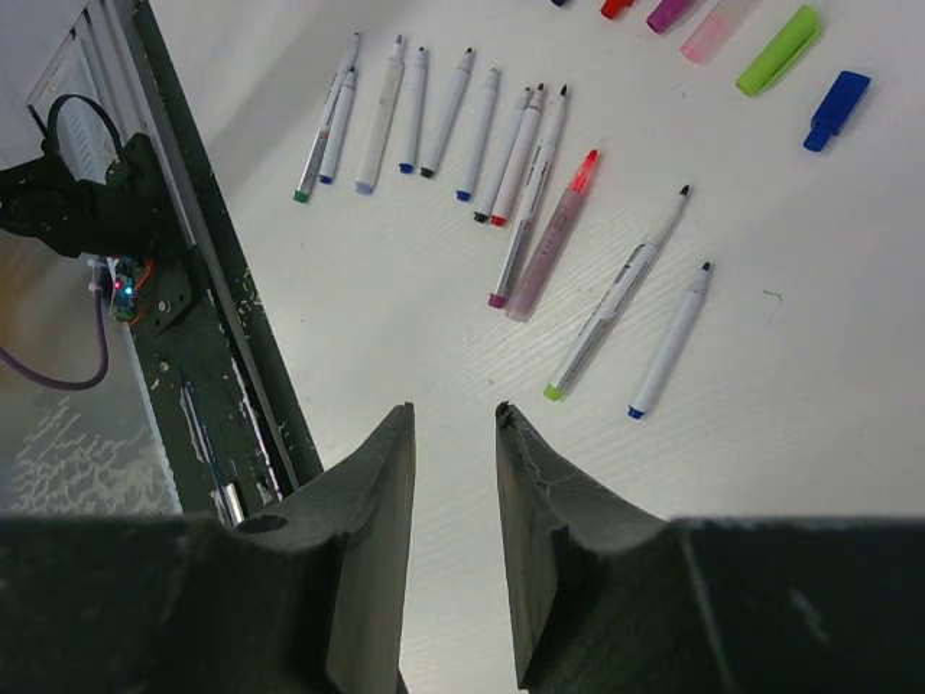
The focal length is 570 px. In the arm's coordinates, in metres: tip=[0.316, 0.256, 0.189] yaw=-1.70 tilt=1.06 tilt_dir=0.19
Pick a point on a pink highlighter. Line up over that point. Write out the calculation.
Pink highlighter: at (708, 42)
Going straight down, the gripper lands at: (620, 403)
Offset right in the image: about 0.053 m
Offset up in the image: about 0.185 m
Image right, in the arm's axes = (cos(yaw), sin(yaw)) = (cos(-1.70), sin(-1.70)) = (-0.129, -0.992)
Image up, in the arm's axes = (-sin(yaw), cos(yaw)) = (0.992, -0.129)
Move = offset right * image right + offset up * image up = 0.053 * (-0.129, -0.992) + 0.185 * (0.992, -0.129) = (0.177, -0.076) m
New position = tip + move = (0.316, 0.256) + (0.177, -0.076) = (0.493, 0.180) m
Distance to move = sqrt(0.177^2 + (-0.076)^2) = 0.193 m
Lined up already (within 0.02 m)? 0.193 >= 0.02, so no
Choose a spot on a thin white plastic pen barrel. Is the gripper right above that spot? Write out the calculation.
Thin white plastic pen barrel: at (460, 75)
Going straight down, the gripper lands at: (620, 403)
Offset right in the image: about -0.094 m
Offset up in the image: about 0.210 m
Image right, in the arm's axes = (cos(yaw), sin(yaw)) = (cos(-1.70), sin(-1.70)) = (-0.129, -0.992)
Image up, in the arm's axes = (-sin(yaw), cos(yaw)) = (0.992, -0.129)
Move = offset right * image right + offset up * image up = -0.094 * (-0.129, -0.992) + 0.210 * (0.992, -0.129) = (0.220, 0.066) m
New position = tip + move = (0.316, 0.256) + (0.220, 0.066) = (0.536, 0.322) m
Distance to move = sqrt(0.220^2 + 0.066^2) = 0.230 m
Lined up (within 0.02 m)? 0.230 >= 0.02, so no
